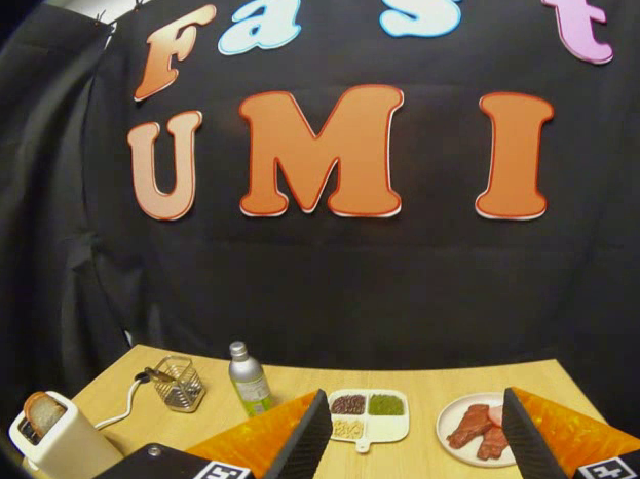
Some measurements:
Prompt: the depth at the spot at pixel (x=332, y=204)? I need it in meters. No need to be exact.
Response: 0.68

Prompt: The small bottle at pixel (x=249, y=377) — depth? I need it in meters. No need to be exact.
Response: 0.50

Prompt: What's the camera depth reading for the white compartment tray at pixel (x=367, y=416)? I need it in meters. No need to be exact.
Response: 0.50

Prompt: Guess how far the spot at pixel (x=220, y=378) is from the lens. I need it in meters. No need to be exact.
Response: 0.68

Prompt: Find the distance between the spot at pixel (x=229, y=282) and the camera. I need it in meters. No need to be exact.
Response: 0.81

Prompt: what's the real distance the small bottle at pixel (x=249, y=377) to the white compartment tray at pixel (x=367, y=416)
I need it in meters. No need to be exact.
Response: 0.21

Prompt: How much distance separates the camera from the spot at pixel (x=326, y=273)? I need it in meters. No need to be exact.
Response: 0.72

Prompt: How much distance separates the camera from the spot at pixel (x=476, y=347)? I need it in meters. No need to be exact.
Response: 0.65

